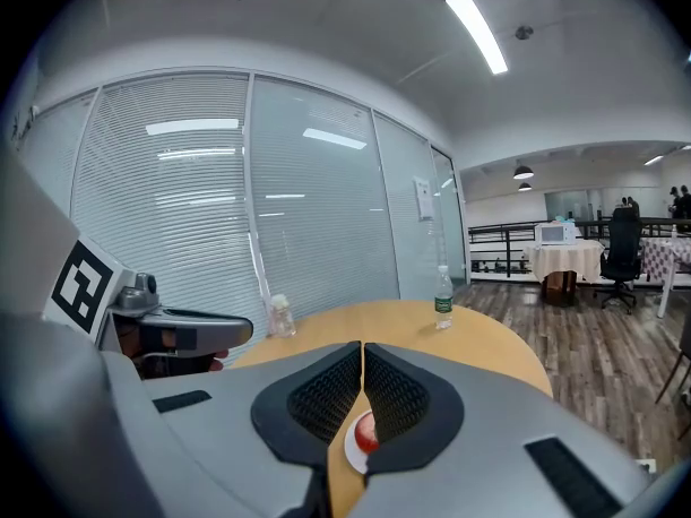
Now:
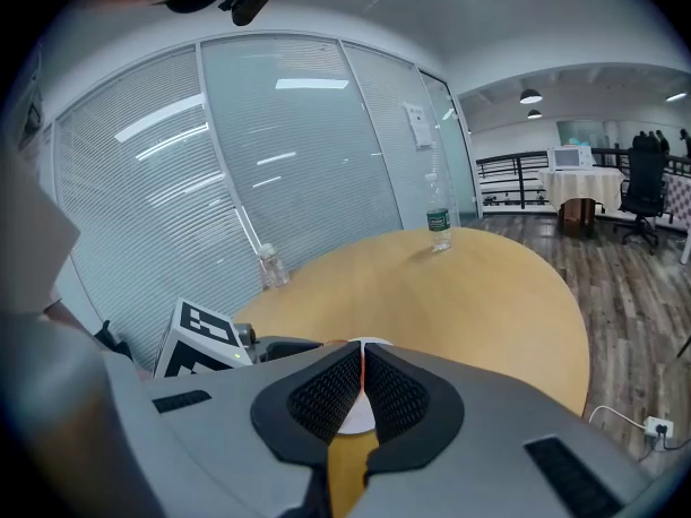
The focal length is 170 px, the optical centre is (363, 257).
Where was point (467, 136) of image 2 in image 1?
[463, 207]
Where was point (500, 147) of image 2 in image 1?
[491, 216]
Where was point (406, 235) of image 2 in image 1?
[411, 308]
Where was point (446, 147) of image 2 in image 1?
[443, 215]
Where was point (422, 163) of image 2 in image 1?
[423, 232]
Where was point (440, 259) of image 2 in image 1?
[442, 336]
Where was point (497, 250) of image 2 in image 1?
[489, 332]
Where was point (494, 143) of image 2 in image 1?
[486, 213]
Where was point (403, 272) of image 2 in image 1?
[411, 345]
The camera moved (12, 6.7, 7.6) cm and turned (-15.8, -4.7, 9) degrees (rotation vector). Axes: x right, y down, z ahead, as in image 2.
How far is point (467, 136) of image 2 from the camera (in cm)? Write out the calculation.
Match in image 1: (463, 207)
Lens distortion: too large to triangulate
Depth ~ 210.4 cm
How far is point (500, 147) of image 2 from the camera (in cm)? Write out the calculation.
Match in image 1: (491, 216)
Lens distortion: too large to triangulate
Depth ~ 294.8 cm
